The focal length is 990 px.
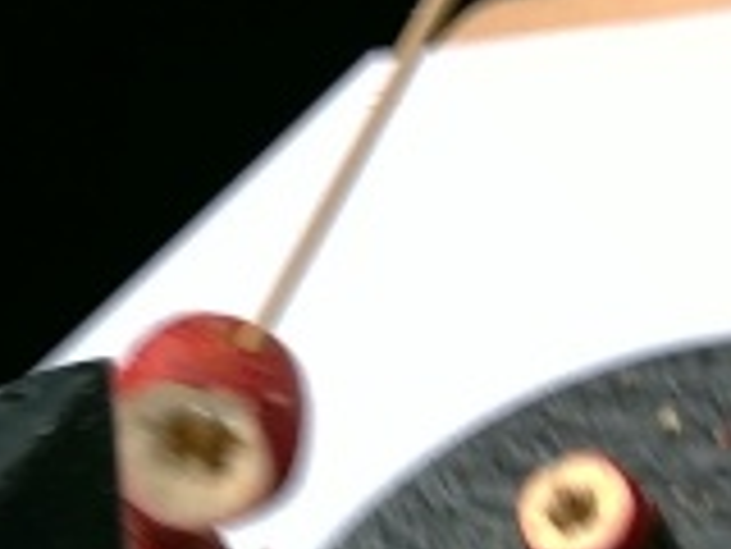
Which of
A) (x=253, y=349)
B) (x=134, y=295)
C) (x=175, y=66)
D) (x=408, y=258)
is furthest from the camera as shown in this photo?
(x=175, y=66)

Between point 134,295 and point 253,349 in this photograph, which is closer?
point 253,349

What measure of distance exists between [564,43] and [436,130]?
77 mm

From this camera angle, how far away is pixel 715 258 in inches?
11.75

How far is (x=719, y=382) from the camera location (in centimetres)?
23.0

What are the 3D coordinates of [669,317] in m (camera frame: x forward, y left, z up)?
(0.289, -0.090, -0.013)

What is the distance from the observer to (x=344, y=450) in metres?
0.326

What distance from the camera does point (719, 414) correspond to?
225 mm

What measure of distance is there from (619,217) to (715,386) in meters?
0.125

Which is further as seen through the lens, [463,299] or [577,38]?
[577,38]

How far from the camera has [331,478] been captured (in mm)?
317

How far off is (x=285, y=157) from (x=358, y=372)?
9.99 inches

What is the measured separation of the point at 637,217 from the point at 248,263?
8.41 inches

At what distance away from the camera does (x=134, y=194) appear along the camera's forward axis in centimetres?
144.3

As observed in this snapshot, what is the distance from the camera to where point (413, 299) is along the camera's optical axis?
1.238 ft

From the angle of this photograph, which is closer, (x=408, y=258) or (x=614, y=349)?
(x=614, y=349)

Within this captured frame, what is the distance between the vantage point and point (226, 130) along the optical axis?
5.021 ft

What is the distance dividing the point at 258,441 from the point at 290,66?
150.3 cm

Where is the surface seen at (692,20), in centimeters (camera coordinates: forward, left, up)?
(44.0, -14.4, 11.1)

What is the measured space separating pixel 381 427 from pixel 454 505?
80 mm

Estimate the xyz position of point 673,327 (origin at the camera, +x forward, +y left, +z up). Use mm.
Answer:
(284, -89, -15)

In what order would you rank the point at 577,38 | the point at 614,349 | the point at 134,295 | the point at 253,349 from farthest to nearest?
the point at 134,295
the point at 577,38
the point at 614,349
the point at 253,349

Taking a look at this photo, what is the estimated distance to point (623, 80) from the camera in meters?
0.427
